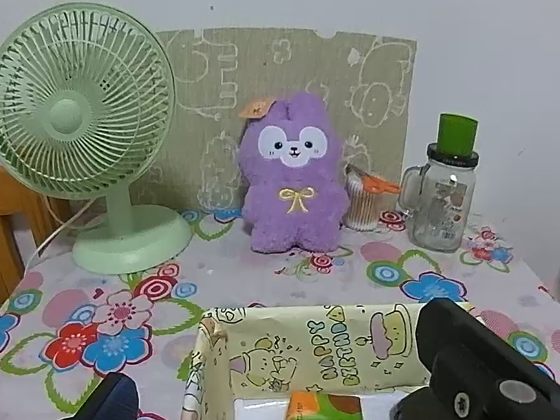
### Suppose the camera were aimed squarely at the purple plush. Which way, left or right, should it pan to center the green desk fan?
left

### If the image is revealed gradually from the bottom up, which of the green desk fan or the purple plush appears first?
the purple plush

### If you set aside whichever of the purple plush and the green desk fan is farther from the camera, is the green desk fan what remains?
yes

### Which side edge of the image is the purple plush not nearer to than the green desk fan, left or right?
left

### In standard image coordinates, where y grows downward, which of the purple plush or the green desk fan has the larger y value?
the purple plush

